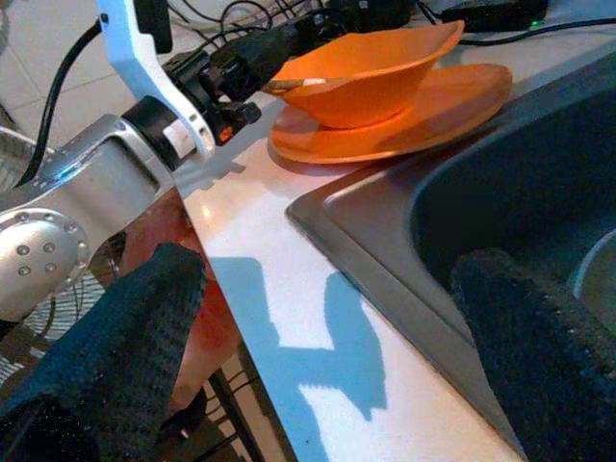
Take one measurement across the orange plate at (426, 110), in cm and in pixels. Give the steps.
Real span ≈ 20.1 cm
Opposite edges: (275, 148), (509, 90)
Span in pixels = √((509 − 275)² + (148 − 90)²) = 241 px
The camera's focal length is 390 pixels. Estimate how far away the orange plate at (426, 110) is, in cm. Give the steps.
Depth = focal length × real span / span in pixels = 390 × 20.1 / 241 = 32.5 cm
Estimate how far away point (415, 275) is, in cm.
18.7
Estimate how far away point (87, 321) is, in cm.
6.7
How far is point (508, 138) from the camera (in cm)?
30.4
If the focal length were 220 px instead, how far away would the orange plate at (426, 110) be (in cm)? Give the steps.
Depth = focal length × real span / span in pixels = 220 × 20.1 / 241 = 18.3 cm
